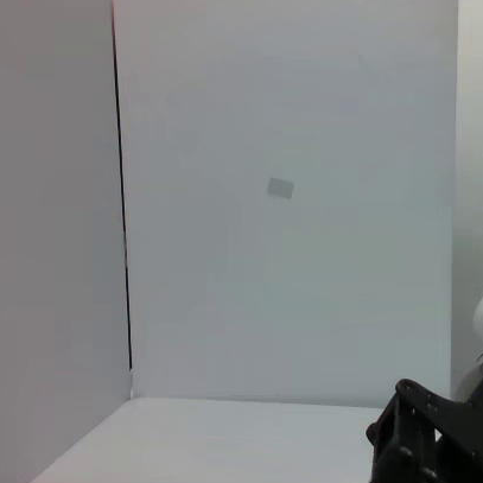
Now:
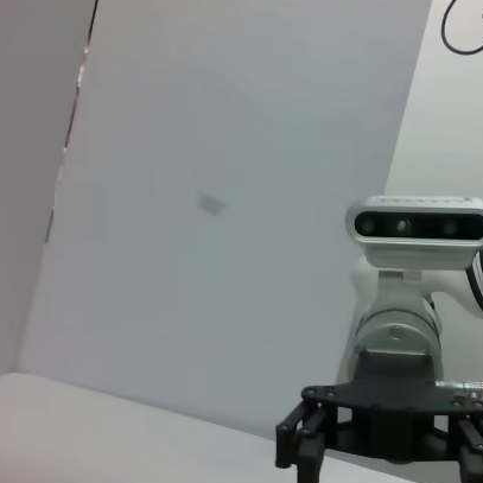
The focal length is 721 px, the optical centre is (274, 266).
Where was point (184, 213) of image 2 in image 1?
[254, 203]
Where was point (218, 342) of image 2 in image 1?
[321, 323]
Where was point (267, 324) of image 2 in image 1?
[366, 294]
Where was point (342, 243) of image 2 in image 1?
[424, 194]
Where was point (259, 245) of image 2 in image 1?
[338, 217]
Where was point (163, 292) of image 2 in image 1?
[253, 287]
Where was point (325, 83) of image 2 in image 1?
[367, 32]
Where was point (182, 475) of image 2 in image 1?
[325, 470]
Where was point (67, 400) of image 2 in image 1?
[189, 415]
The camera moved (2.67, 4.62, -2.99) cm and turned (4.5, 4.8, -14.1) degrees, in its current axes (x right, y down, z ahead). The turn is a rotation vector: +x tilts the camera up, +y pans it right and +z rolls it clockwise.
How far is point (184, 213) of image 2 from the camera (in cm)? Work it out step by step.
In image 1: (254, 203)
Lens distortion: small
Without the rotation = (254, 203) rotated by (-4.5, -4.8, 14.1) degrees = (203, 249)
Parallax in y = 249 − 213 = 36 px
Pixels from centre = 249 − 266 = -17 px
Depth = (focal length × move down − pixels from centre × move ahead) ÷ parallax = (721 × 4.62 − (-17) × (-2.99)) ÷ 36 = (3331.02 − 50.83) ÷ 36 = 3280.19 ÷ 36 = 91.1 cm
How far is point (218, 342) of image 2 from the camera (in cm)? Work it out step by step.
In image 1: (321, 323)
Lens distortion: small
Without the rotation = (321, 323) rotated by (-4.5, -4.8, 14.1) degrees = (239, 382)
Parallax in y = 382 − 342 = 40 px
Pixels from centre = 382 − 266 = 116 px
Depth = (focal length × move down − pixels from centre × move ahead) ÷ parallax = (721 × 4.62 − 116 × (-2.99)) ÷ 40 = (3331.02 − (-346.84)) ÷ 40 = 3677.86 ÷ 40 = 91.9 cm
